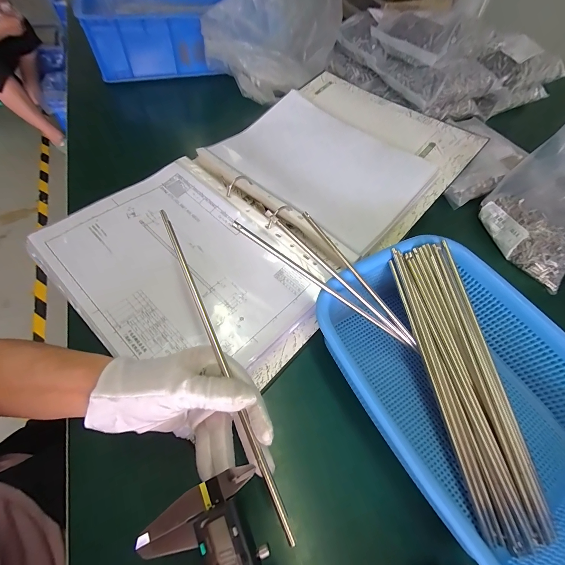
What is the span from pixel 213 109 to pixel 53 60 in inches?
51.67

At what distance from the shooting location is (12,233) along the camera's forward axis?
110.9 centimetres

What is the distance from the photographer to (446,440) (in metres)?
0.279

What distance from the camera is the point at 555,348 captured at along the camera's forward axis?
28.8 cm

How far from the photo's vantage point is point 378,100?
534 mm

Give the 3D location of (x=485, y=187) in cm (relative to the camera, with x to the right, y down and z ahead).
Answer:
(33.0, -15.5, 45.9)

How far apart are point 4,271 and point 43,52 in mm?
1053

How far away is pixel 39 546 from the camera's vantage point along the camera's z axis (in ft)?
0.901

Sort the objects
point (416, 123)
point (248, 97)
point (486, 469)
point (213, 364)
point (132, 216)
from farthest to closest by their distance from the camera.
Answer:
point (248, 97), point (416, 123), point (132, 216), point (486, 469), point (213, 364)

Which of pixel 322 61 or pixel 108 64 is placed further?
pixel 322 61

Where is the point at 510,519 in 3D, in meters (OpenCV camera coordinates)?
(0.196, 0.204, 0.243)

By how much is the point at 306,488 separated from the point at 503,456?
0.191 meters

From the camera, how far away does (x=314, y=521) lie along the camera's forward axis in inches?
9.65

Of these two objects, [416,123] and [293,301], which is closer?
[293,301]

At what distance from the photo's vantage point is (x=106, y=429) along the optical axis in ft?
0.683

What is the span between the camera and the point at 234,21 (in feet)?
1.789

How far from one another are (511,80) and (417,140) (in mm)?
284

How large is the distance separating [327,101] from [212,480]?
621mm

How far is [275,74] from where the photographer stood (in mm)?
559

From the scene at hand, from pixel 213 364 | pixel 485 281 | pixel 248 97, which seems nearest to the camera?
pixel 213 364

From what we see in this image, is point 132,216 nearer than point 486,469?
No

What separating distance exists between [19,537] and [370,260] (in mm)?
436

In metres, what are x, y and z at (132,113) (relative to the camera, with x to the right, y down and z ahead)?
(-0.337, -0.381, 0.634)
